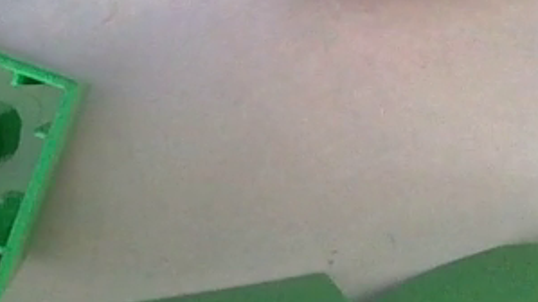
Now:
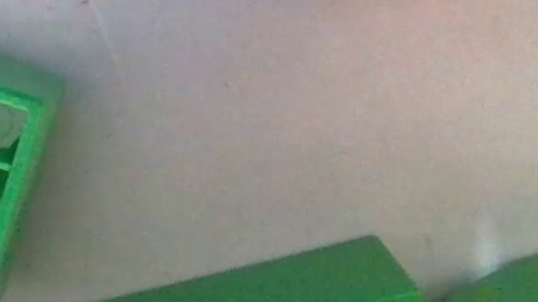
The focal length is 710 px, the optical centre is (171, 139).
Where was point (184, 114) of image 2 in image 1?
[186, 118]
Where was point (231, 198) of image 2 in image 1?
[223, 194]
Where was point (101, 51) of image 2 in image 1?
[119, 62]
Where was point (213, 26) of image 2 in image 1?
[214, 45]
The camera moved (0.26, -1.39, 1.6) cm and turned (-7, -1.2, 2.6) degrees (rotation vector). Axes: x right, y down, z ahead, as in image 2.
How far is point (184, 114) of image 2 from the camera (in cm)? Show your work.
In image 1: (186, 118)
Lens distortion: small
With the camera's turn undone = (186, 118) rotated by (7, 1.2, -2.6) degrees = (198, 29)
Shift in y = 29 - 114 = -85 px
Pixels from centre = 29 - 139 = -110 px
Depth = (focal length · move down - pixels from centre · move ahead) / shift = (710 · (-1.39) - (-110) · 1.6) / (-85) = (-986.9 - (-176)) / (-85) = -810.9 / (-85) = 9.5 cm
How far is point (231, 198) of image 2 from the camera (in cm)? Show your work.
In image 1: (223, 194)
Lens distortion: small
With the camera's turn undone = (223, 194) rotated by (7, 1.2, -2.6) degrees = (238, 104)
Shift in y = 104 - 198 = -94 px
Pixels from centre = 104 - 139 = -35 px
Depth = (focal length · move down - pixels from centre · move ahead) / shift = (710 · (-1.39) - (-35) · 1.6) / (-94) = (-986.9 - (-56)) / (-94) = -930.9 / (-94) = 9.9 cm
